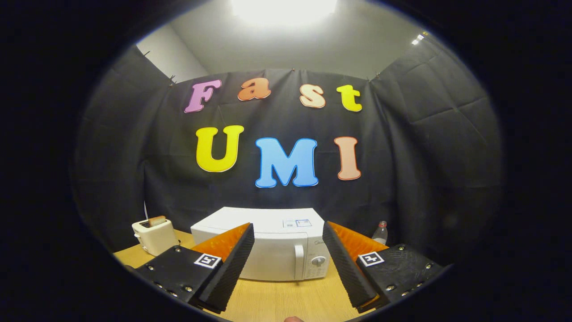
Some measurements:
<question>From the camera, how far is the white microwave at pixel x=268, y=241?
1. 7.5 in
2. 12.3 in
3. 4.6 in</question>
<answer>2. 12.3 in</answer>
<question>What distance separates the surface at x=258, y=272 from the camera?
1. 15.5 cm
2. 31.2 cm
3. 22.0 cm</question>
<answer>2. 31.2 cm</answer>
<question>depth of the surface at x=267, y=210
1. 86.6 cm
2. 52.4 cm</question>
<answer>2. 52.4 cm</answer>
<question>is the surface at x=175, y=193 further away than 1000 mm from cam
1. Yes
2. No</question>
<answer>2. No</answer>
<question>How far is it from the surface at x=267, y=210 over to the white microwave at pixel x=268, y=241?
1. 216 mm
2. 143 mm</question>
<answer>1. 216 mm</answer>
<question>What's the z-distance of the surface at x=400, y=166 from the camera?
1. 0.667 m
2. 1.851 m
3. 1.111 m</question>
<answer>1. 0.667 m</answer>
